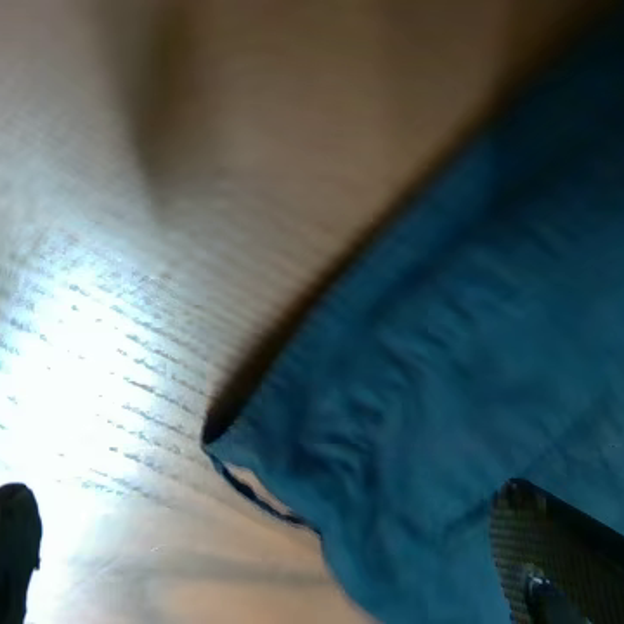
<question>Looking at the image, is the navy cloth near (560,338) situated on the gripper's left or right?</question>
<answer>Going by the photo, right.</answer>
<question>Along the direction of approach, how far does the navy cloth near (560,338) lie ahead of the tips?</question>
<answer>Roughly 74 mm.</answer>
